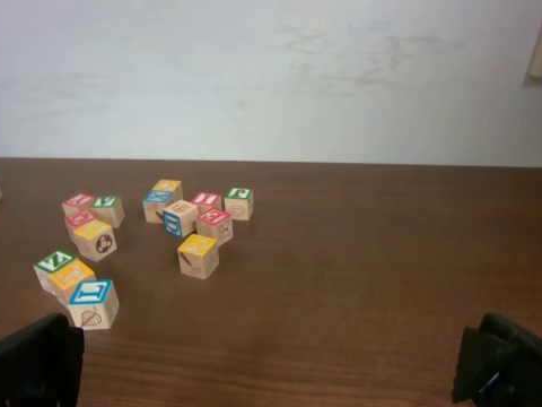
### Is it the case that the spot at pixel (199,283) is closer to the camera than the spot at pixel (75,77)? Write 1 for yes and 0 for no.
1

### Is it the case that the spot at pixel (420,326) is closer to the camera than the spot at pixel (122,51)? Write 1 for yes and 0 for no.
1

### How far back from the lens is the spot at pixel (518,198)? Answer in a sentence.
Its depth is about 51.8 centimeters.

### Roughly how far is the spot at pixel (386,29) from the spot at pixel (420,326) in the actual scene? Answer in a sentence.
It's about 40.5 centimeters.

